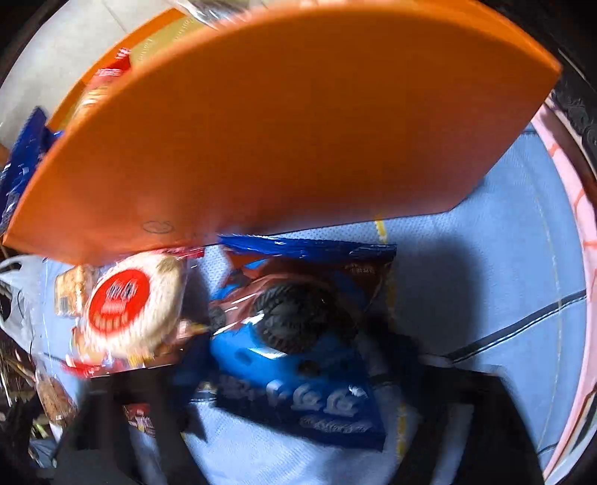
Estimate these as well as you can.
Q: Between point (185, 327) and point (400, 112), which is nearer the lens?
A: Point (400, 112).
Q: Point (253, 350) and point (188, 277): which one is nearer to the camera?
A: Point (253, 350).
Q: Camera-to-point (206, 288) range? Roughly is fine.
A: 0.13m.
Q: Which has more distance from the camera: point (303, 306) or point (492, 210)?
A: Point (492, 210).
